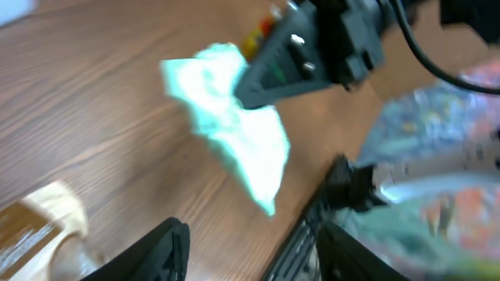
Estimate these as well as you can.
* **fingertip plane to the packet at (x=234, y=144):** 78 millimeters.
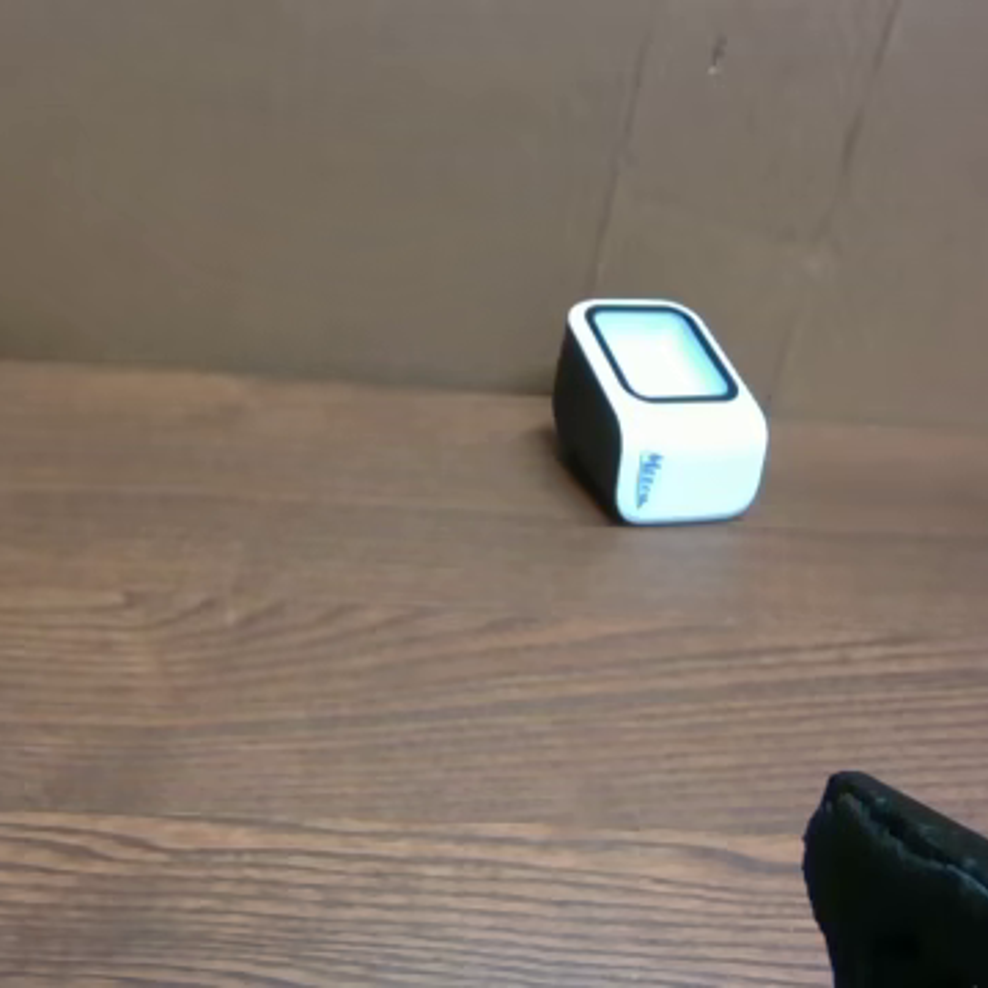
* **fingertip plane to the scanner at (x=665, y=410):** 373 millimeters.
